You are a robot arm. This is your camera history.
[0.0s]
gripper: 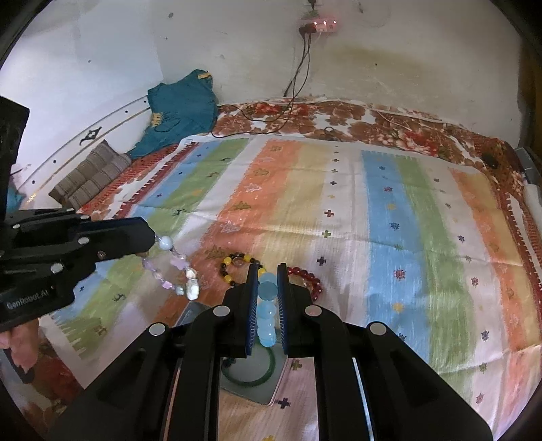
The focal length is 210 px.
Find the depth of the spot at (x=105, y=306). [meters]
0.283 m
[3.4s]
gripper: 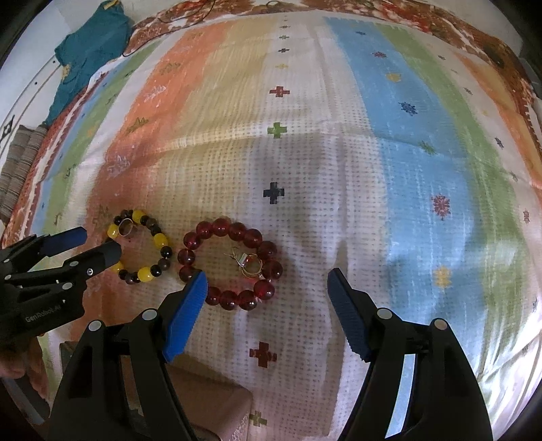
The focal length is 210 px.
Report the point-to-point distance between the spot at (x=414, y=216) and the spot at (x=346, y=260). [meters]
0.066 m
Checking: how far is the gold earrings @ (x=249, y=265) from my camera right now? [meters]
0.140 m
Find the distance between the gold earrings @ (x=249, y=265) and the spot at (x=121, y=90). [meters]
0.413 m
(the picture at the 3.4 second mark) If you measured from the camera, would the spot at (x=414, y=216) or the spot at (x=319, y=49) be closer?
The spot at (x=414, y=216)
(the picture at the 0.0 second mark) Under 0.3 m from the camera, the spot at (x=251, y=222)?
No
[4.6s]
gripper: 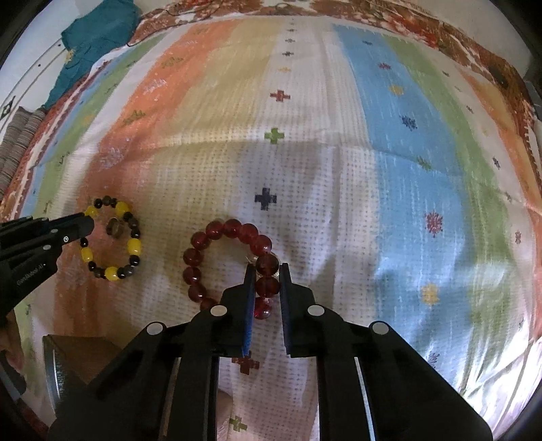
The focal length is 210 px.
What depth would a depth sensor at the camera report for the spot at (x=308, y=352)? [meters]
0.066 m
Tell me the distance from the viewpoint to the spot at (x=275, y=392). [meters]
0.104 m
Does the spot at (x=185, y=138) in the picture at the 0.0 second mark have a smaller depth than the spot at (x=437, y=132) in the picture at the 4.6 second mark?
No
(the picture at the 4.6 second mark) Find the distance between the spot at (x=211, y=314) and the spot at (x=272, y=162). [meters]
0.119 m
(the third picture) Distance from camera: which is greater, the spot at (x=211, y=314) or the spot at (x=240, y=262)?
The spot at (x=240, y=262)
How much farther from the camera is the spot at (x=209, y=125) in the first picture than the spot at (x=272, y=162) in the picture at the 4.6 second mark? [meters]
0.691 m
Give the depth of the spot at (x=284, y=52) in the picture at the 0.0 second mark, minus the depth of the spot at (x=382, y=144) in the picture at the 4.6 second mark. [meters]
0.565 m
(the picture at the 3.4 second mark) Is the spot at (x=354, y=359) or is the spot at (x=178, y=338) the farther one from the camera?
The spot at (x=354, y=359)
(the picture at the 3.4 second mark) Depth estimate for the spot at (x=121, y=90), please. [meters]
0.262 m
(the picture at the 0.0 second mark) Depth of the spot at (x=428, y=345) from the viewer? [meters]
0.199 m
